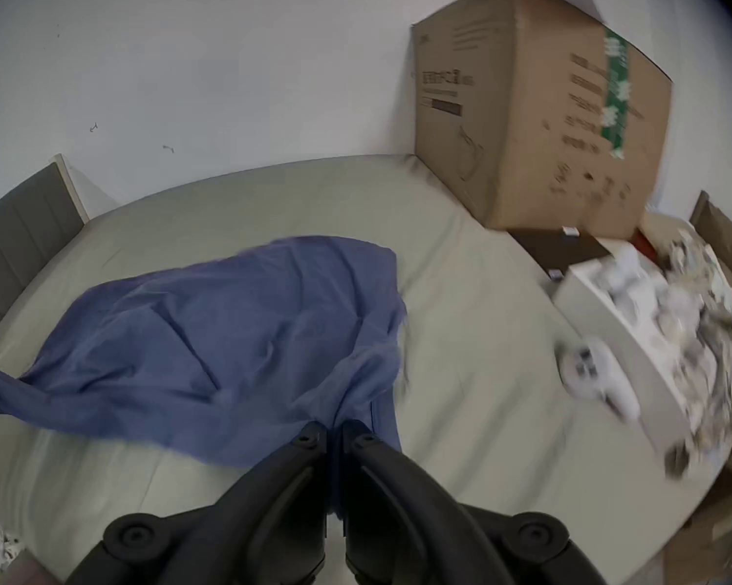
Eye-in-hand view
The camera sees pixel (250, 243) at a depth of 48 cm.
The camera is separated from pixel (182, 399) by 22 cm.
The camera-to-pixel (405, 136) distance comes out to 94 cm.
